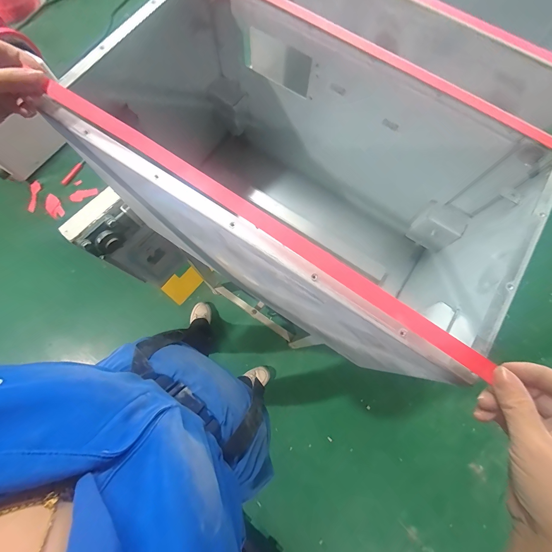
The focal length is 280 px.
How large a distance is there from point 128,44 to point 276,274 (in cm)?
35.1

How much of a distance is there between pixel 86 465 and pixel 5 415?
0.06 meters

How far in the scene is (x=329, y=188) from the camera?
1.960ft

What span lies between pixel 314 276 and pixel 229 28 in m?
0.45

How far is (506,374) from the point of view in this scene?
21.5 centimetres

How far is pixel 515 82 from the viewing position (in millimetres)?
382

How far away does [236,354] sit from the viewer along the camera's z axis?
4.131ft

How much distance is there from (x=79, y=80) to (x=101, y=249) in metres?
0.38

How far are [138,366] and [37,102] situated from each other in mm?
329

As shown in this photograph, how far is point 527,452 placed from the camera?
0.590ft

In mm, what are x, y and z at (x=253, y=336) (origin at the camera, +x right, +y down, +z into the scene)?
(-101, 275, 1267)

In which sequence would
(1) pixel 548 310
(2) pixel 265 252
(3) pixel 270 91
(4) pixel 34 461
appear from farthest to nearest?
(1) pixel 548 310, (3) pixel 270 91, (2) pixel 265 252, (4) pixel 34 461

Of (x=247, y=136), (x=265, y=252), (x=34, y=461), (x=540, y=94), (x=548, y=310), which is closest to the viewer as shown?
(x=34, y=461)

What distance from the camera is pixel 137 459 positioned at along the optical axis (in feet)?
0.67

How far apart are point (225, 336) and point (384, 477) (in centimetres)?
91.4

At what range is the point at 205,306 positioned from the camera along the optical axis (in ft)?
4.10

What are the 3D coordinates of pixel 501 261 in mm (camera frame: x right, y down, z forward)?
(256, -17, 315)

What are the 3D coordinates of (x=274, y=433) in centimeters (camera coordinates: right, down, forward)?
(-0.4, 67.1, 118.5)

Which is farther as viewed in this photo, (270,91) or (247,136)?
(247,136)

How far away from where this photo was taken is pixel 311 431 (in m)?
1.22

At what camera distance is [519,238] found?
30.4 cm

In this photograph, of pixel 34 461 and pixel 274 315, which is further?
pixel 274 315

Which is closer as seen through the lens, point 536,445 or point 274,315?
point 536,445
